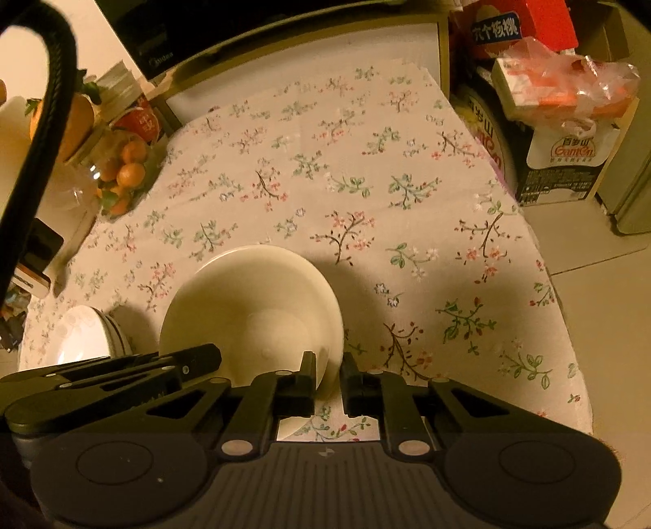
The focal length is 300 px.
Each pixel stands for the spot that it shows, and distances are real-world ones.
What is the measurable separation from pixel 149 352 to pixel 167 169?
0.889 feet

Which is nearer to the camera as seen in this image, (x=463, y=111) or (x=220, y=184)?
(x=220, y=184)

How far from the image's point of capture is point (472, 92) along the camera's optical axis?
53.1cm

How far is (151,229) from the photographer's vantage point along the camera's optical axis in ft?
1.060

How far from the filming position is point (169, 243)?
30.5cm

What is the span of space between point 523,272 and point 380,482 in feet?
0.708

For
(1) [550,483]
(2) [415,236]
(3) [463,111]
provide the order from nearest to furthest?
(1) [550,483] → (2) [415,236] → (3) [463,111]

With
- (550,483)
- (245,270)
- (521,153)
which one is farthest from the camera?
(521,153)

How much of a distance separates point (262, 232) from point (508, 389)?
0.245 metres

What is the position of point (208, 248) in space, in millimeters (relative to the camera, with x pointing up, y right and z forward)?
(39, -120, 286)

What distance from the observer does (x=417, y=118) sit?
0.299m

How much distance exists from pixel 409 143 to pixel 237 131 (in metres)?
0.239

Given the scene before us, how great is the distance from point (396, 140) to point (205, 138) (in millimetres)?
280

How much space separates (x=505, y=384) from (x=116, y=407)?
0.711 feet

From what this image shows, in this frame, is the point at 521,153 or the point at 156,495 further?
the point at 521,153

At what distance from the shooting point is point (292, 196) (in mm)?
288

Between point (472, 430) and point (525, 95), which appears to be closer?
point (472, 430)

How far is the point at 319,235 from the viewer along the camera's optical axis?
0.852ft

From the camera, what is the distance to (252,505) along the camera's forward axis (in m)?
0.039

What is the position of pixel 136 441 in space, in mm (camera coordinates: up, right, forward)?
(-34, -42, 50)

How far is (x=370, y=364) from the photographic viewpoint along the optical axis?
7.99 inches

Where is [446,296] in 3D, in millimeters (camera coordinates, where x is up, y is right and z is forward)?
(-7, 87, 210)

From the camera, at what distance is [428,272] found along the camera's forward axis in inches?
8.73
